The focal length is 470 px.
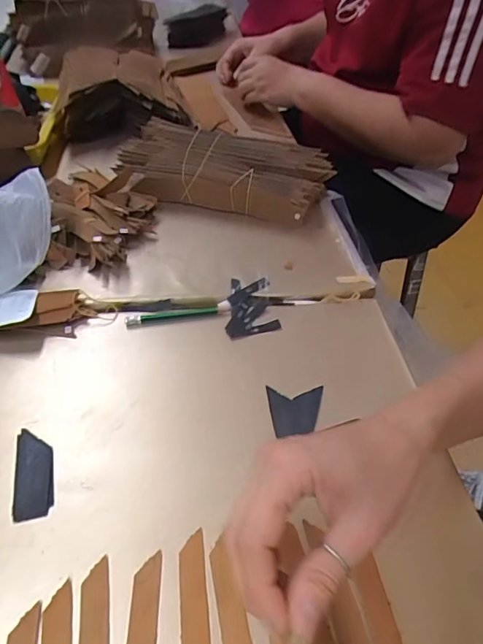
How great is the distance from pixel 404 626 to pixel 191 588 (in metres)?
0.131

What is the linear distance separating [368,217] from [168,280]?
17.97 inches

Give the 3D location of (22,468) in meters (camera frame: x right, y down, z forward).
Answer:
(-0.156, 0.105, 0.337)

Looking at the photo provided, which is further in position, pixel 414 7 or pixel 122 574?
pixel 414 7

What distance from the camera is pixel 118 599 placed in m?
0.285

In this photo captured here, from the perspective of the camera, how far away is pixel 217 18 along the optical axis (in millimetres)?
1174

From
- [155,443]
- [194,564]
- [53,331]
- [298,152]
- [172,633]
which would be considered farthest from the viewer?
[298,152]

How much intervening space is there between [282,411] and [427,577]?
0.153 metres

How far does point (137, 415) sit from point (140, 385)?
0.029 m

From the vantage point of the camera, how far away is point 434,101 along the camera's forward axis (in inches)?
25.97

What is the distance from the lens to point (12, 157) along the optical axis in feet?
1.682

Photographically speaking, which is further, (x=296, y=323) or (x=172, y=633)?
(x=296, y=323)

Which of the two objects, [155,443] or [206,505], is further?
[155,443]

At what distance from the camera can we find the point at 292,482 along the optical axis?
21.9 cm

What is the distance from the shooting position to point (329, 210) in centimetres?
61.9

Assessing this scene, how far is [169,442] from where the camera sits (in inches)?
14.30

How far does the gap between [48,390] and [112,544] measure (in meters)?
0.143

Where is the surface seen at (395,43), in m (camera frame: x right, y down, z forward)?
(0.215, -0.387, 0.657)

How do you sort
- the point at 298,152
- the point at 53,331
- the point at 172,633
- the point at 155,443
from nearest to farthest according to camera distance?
the point at 172,633 → the point at 155,443 → the point at 53,331 → the point at 298,152

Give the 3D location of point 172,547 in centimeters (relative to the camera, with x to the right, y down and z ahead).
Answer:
(-4.5, 14.7, 30.7)

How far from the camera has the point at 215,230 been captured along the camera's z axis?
575 mm

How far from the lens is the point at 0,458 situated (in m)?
0.345

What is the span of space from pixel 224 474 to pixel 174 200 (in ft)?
1.231
